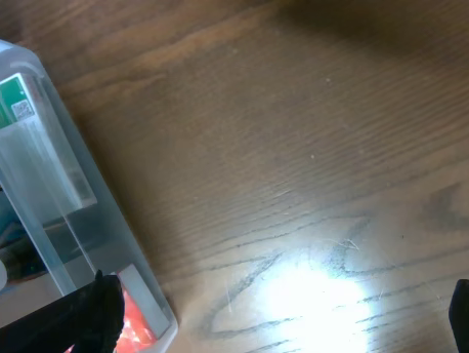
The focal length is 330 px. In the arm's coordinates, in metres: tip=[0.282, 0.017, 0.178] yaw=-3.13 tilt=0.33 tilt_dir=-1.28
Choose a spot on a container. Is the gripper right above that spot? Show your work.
Container: pixel (24, 129)
Spot straight below the gripper: (308, 200)
Error right in the picture ~ -0.231 m
Error up in the picture ~ 0.059 m
Picture right, in the arm's axes = (cos(yaw), sin(yaw)) = (cos(-3.13), sin(-3.13)) = (-1.000, -0.012)
Picture up, in the arm's axes = (-sin(yaw), cos(yaw)) = (0.012, -1.000)
Move = error right * picture right + error up * picture up = -0.231 * (-1.000, -0.012) + 0.059 * (0.012, -1.000) = (0.232, -0.056) m
New position = tip + move = (0.282, 0.017) + (0.232, -0.056) = (0.514, -0.039) m
Distance to move = sqrt(0.232**2 + (-0.056)**2) = 0.239 m
Lined up (within 0.02 m)? 0.239 >= 0.02, so no
